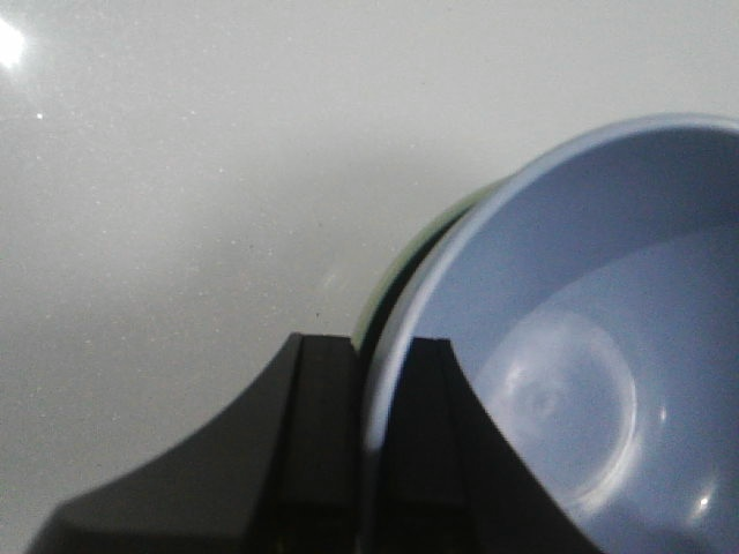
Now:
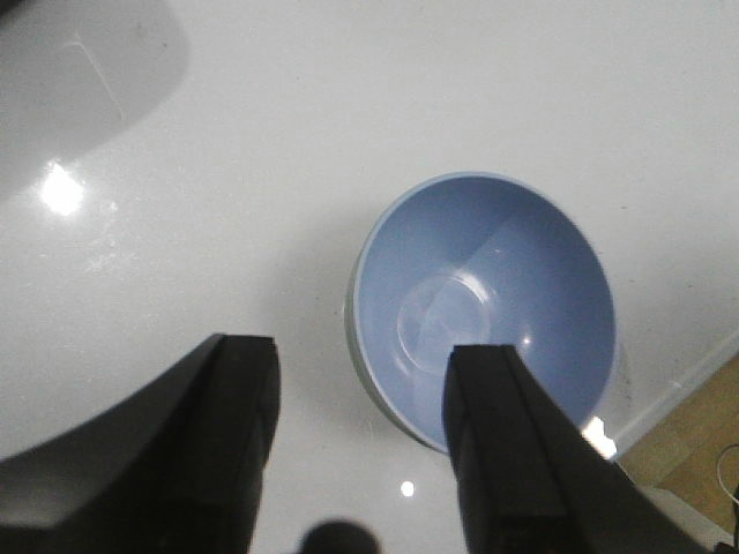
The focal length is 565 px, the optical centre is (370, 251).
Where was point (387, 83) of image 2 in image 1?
out of view
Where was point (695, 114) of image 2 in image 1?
out of view
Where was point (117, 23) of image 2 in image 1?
out of view
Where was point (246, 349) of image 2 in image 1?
on the gripper
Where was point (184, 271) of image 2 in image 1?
[67, 235]
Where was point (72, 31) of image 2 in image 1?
out of view
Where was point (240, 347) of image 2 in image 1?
on the gripper
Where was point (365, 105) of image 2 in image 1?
out of view
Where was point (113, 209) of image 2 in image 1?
out of view
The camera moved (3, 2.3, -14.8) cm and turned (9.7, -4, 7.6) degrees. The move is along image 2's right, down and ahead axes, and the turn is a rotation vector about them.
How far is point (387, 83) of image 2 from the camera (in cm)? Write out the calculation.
In image 1: out of view, so can't triangulate
Estimated depth ≈ 35.7 cm
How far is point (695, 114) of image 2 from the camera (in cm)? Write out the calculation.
In image 1: out of view, so can't triangulate
Estimated depth ≈ 37.4 cm
